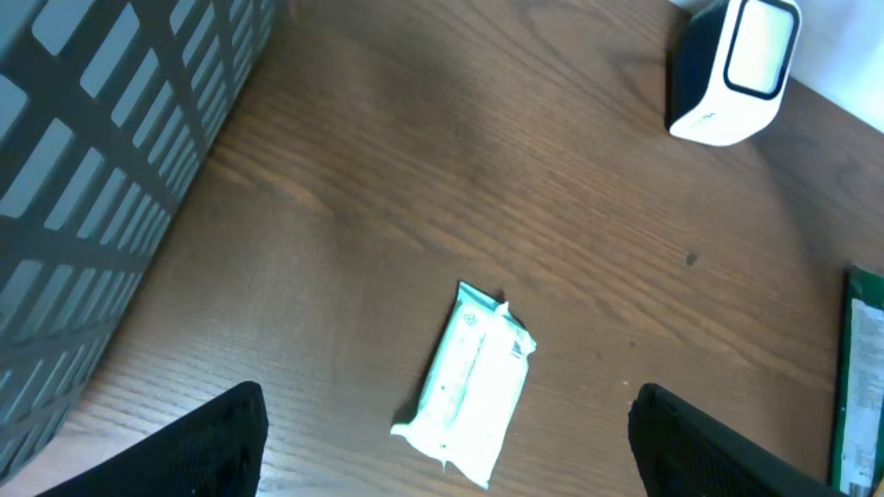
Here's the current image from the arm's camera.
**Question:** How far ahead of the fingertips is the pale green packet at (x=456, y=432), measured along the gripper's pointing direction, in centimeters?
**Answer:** 16 centimeters in the pointing direction.

